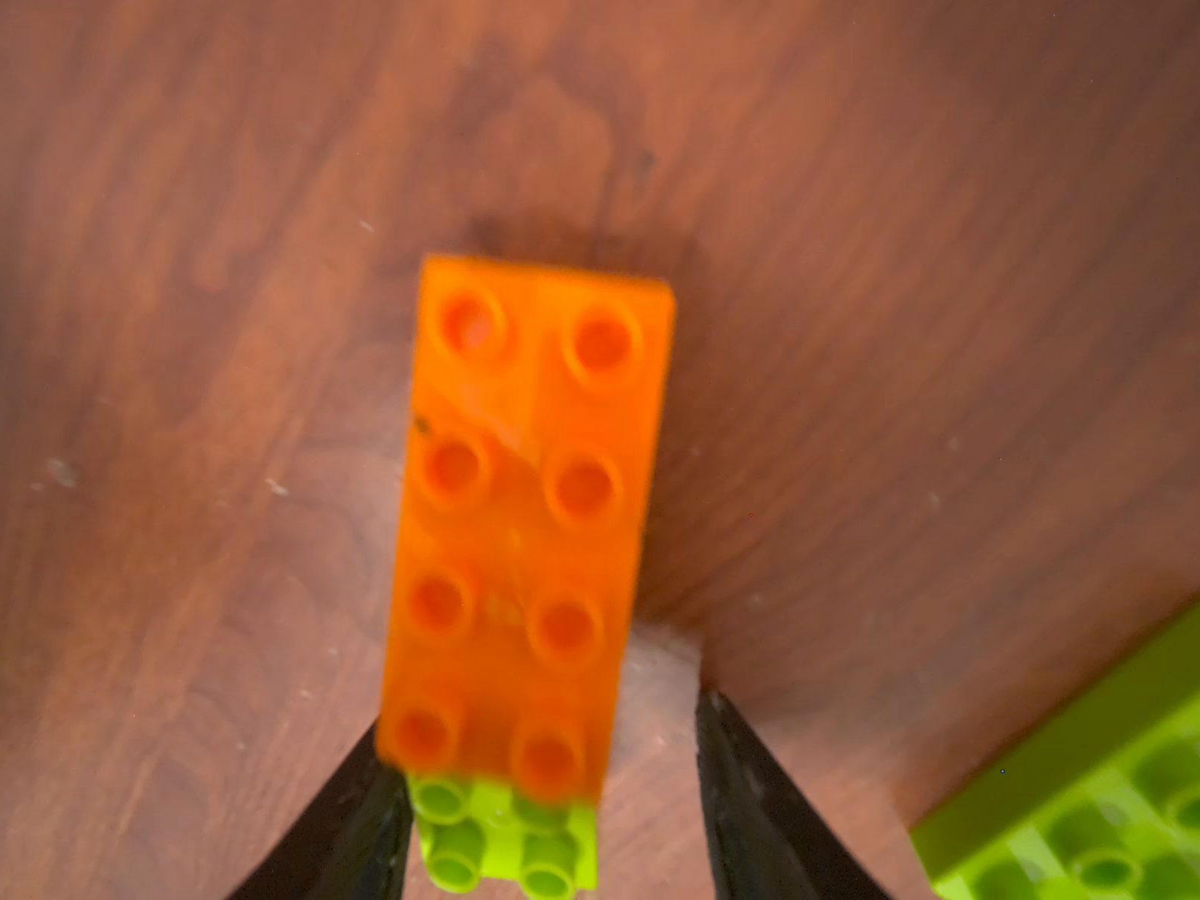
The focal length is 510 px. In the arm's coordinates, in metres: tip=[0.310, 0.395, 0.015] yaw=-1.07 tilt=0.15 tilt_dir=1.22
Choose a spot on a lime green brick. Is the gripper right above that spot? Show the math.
Lime green brick: pixel (1147, 801)
Spot straight below the gripper: (570, 710)
Gap right in the image ≈ 0.087 m
Gap up in the image ≈ 0.009 m, ignoring height (the point only appears below the landing spot because of the viewpoint)
Image right, in the arm's axes = (cos(yaw), sin(yaw)) = (cos(-1.07), sin(-1.07)) = (0.480, -0.877)
Image up, in the arm's axes = (-sin(yaw), cos(yaw)) = (0.877, 0.480)
Move = gap right · image right + gap up · image up = 0.087 · (0.480, -0.877) + 0.009 · (0.877, 0.480) = (0.050, -0.072) m
Goal = tip + move = (0.310, 0.395) + (0.050, -0.072) = (0.360, 0.323) m
Distance to move = √(0.050² + (-0.072)²) = 0.088 m
Lined up (within 0.02 m)? 0.088 ≥ 0.02, so no
